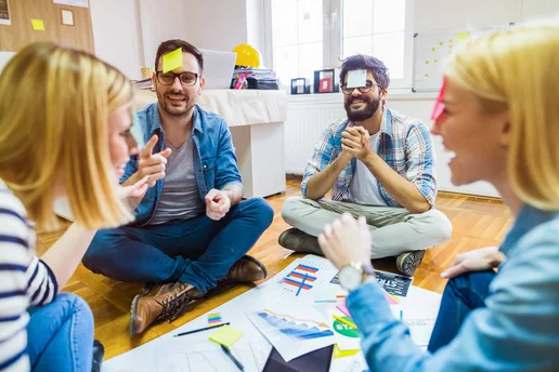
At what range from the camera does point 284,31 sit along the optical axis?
365 cm

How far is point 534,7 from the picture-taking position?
2464 mm

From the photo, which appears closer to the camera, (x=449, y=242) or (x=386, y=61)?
(x=449, y=242)

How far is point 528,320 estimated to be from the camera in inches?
16.0

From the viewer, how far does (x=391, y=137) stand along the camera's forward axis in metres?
1.69

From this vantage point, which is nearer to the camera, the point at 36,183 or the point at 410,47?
the point at 36,183

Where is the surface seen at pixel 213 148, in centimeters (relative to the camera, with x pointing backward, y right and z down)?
(-155, -26, -15)

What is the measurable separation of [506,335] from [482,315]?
0.15 feet

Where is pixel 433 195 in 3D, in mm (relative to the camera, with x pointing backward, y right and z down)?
(-1586, 622, 36)

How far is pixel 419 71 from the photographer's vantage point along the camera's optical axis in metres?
2.90

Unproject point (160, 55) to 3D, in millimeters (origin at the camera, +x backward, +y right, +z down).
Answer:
(-1517, -472, -520)

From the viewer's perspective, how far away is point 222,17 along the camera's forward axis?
12.1 ft

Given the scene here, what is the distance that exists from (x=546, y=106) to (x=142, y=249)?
1179 mm

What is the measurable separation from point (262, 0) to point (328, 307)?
10.7ft

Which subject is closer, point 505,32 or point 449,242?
point 505,32

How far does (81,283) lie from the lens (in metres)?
1.55

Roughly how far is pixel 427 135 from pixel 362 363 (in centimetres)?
102

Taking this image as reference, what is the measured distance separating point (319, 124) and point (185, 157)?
76.5 inches

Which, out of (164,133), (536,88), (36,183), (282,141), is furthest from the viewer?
(282,141)

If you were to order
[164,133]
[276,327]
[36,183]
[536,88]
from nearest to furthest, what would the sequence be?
[536,88], [36,183], [276,327], [164,133]

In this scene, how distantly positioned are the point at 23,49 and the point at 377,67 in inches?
55.8

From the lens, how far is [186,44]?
1530 mm

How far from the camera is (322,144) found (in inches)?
70.2
